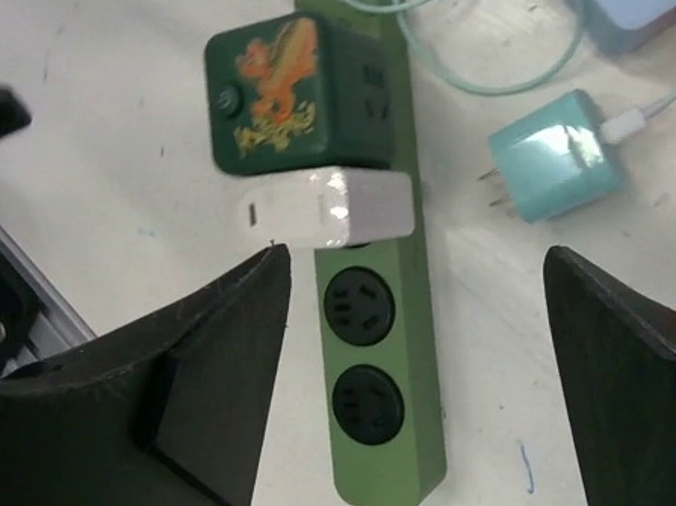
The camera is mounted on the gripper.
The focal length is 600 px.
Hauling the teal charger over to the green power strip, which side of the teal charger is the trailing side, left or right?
right

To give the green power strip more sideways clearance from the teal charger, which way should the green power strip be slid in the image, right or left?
left

